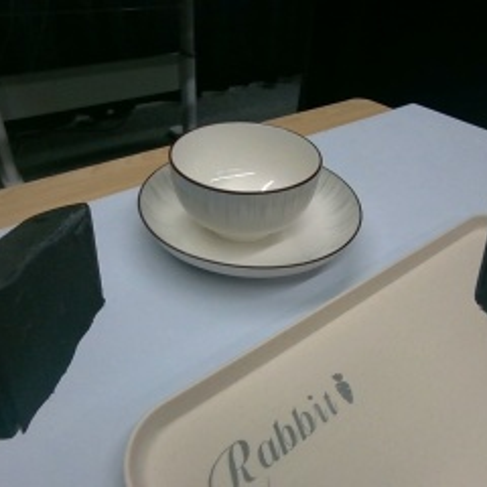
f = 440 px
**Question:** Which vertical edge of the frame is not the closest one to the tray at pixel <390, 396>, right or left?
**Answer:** left

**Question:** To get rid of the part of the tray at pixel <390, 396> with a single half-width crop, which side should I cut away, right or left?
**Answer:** right

